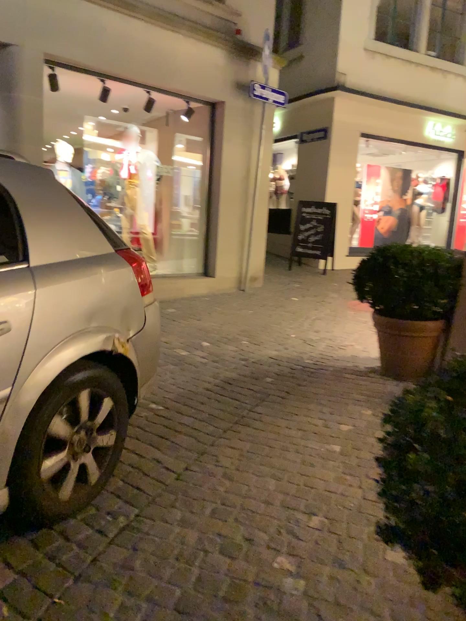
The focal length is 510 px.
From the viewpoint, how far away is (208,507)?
217cm

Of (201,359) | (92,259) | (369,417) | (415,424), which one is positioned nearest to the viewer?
(415,424)

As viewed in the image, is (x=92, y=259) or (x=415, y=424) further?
(x=92, y=259)

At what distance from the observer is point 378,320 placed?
3.77 m

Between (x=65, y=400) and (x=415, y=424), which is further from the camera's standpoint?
(x=65, y=400)

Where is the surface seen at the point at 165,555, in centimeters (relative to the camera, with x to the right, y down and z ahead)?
(-24, 91, 186)

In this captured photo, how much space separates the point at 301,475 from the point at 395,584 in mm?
741

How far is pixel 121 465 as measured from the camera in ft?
8.05

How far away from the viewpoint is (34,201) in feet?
6.13

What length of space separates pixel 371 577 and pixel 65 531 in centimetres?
113

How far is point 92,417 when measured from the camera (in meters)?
2.12

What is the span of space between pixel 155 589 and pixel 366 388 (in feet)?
7.51

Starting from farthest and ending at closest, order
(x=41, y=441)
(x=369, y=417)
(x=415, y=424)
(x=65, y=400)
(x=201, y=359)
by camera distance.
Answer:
(x=201, y=359) → (x=369, y=417) → (x=65, y=400) → (x=41, y=441) → (x=415, y=424)

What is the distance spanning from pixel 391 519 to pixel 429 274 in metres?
2.95

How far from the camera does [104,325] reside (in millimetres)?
2094

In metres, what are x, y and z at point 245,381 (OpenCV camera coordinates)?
(0.10, 0.56, 3.75)

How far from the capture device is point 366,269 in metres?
3.77

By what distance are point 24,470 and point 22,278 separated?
653mm

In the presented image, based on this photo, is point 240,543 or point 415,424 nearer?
point 415,424

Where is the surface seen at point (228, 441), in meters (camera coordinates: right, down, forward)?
(-0.02, 0.75, 2.79)

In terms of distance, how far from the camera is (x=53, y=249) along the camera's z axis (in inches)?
75.5

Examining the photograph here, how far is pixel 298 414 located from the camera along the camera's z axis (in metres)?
3.17

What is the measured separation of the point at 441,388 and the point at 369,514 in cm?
127
